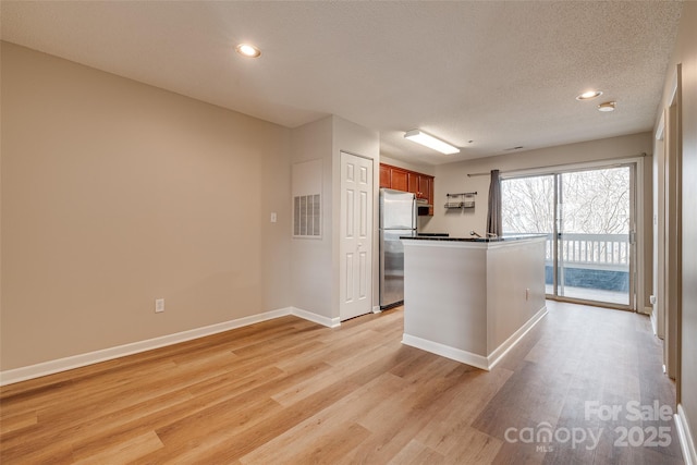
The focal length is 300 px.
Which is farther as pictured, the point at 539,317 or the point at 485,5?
the point at 539,317

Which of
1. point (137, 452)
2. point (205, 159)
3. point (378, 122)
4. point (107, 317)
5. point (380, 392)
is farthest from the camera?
point (378, 122)

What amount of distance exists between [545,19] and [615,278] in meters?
4.25

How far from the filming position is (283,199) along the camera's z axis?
403 cm

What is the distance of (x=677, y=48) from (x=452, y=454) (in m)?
2.96

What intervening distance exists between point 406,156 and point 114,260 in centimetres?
455

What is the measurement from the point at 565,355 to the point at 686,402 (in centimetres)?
116

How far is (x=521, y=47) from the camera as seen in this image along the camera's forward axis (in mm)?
2254

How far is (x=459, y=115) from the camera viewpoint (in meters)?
3.63

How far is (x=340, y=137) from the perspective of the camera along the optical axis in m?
3.68

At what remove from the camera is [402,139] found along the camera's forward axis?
4.60 metres

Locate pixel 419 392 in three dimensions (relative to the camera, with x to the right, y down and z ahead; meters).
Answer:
(0.51, 1.14, 2.15)

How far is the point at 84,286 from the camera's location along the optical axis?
255 cm

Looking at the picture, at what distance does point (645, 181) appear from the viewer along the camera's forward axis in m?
4.15

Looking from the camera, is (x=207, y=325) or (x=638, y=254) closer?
(x=207, y=325)

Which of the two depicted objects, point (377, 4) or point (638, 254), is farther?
point (638, 254)

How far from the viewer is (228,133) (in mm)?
3463

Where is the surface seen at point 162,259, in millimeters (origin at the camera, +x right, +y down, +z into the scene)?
(-1826, 268, 2982)

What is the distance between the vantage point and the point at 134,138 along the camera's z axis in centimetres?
280

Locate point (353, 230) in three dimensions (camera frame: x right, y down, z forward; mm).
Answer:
(63, -28, 3881)

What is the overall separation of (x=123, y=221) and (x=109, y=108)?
100 centimetres

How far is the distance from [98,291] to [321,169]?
2486 mm

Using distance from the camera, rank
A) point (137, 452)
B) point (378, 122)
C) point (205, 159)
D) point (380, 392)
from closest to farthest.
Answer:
point (137, 452) → point (380, 392) → point (205, 159) → point (378, 122)
